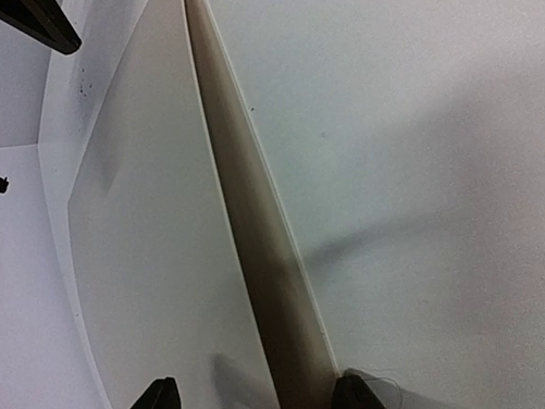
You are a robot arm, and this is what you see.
Input: does the camera sit more than 20cm from the spot at [171, 406]
(Y/N)
Output: N
Input: the spot at [477, 333] further than 13cm from cam
(Y/N)
Output: N
Input: Depth estimate for the spot at [367, 244], please. Answer in centimeters.
Output: 8.3
Input: Measure how much further back the spot at [233, 376] is relative to the spot at [415, 370]. Answer in centimeters.
Output: 5.8
